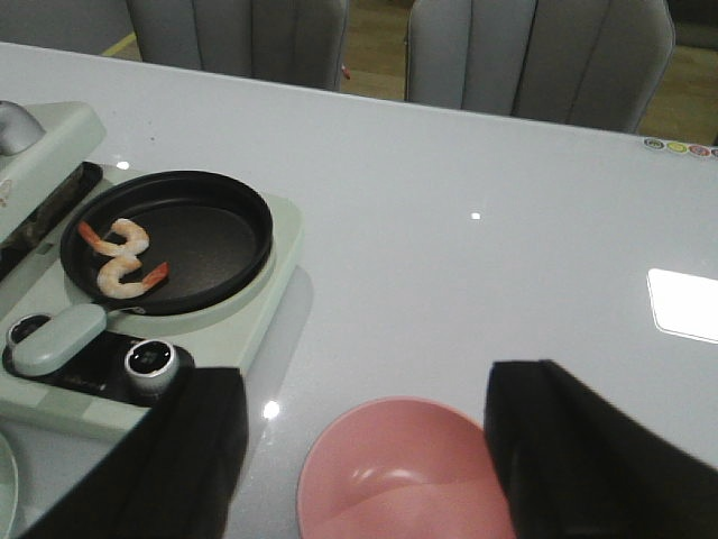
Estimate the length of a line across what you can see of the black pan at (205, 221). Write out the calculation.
True span ~ 16.2 cm
Opposite edges: (62, 243), (270, 243)
Span in the image = 270 - 62 = 208 px
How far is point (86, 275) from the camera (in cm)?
42.7
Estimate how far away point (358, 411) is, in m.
0.372
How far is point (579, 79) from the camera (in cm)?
110.2
